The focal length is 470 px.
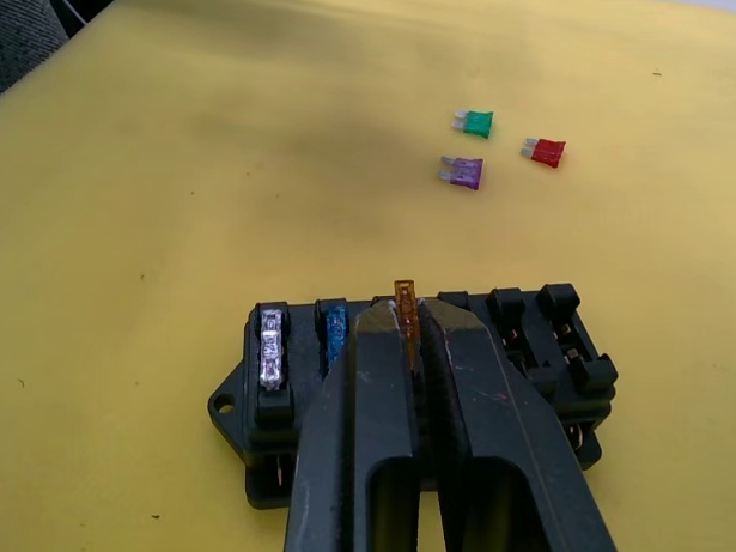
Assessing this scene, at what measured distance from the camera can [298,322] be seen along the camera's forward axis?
0.125 meters

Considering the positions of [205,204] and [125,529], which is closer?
[125,529]

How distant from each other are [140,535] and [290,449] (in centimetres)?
4.1

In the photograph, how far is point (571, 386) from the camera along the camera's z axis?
0.120 metres

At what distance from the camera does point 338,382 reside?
7.0 cm

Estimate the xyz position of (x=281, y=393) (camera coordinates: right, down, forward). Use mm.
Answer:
(-19, 27, 106)

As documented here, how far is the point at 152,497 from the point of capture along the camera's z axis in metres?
0.114

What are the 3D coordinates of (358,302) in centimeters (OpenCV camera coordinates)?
(-0.3, 0.7, 13.3)

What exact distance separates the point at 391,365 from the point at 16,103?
230 mm

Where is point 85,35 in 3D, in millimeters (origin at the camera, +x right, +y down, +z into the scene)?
(-155, -132, 252)

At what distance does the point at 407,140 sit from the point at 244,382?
154 mm

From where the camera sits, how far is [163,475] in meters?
0.118

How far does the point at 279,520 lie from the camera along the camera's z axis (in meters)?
0.115

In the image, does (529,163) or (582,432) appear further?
(529,163)

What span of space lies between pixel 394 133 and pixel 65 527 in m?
0.196

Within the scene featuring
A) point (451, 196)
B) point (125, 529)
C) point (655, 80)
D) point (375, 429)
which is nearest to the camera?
point (375, 429)

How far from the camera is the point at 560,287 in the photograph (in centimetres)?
13.3

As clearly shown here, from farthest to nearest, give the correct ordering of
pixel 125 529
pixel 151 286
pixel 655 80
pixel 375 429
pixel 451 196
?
pixel 655 80 > pixel 451 196 > pixel 151 286 > pixel 125 529 > pixel 375 429

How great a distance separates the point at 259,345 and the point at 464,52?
25.0cm

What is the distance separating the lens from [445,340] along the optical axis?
0.248 feet

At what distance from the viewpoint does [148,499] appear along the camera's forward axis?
114 millimetres

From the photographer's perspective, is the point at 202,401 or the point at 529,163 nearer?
the point at 202,401

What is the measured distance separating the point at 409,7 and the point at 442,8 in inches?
0.94
